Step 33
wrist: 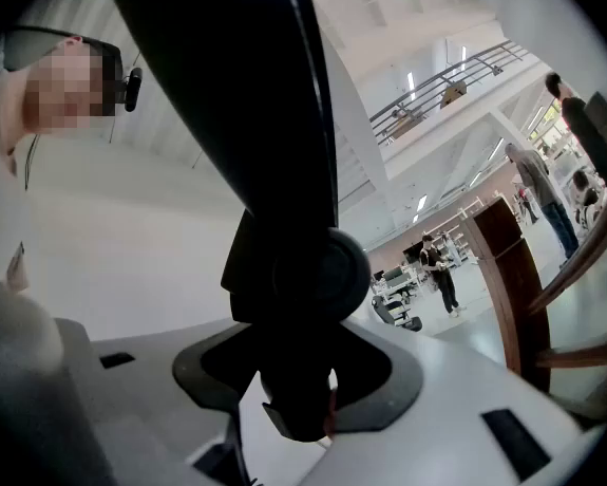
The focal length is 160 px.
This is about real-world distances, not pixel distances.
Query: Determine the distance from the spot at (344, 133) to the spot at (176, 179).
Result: 1.53 m.
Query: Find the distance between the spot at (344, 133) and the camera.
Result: 1.34 m.
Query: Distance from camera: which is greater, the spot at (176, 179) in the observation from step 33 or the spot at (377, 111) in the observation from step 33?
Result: The spot at (377, 111) in the observation from step 33.
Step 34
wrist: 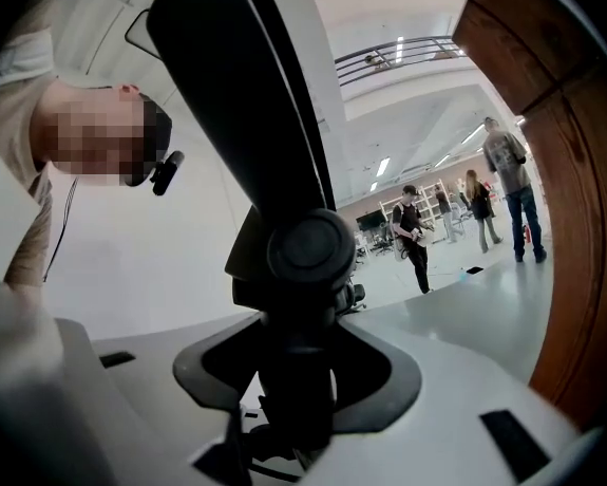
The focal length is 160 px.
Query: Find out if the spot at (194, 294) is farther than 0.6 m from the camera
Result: Yes.
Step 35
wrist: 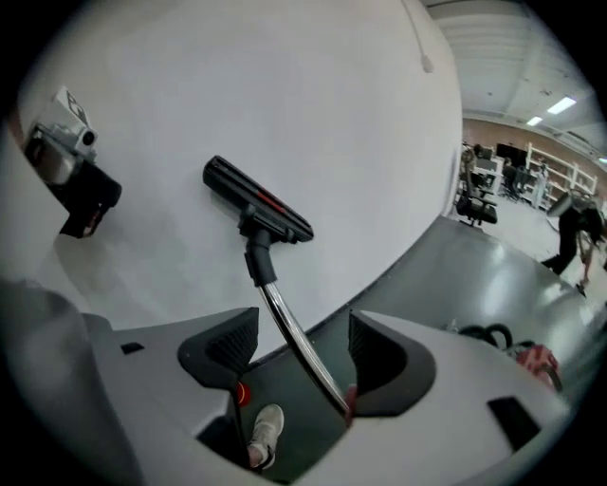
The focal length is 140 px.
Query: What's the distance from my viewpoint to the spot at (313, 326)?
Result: 0.63 m.
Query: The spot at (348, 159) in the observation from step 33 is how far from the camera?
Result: 1.75 m.
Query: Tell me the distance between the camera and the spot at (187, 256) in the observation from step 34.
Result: 0.89 m.
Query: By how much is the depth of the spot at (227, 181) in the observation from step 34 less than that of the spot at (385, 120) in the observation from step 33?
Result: 0.36 m.
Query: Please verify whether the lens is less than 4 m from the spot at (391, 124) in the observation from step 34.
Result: Yes.
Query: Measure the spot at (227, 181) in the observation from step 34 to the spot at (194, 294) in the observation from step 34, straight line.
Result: 1.18 m.
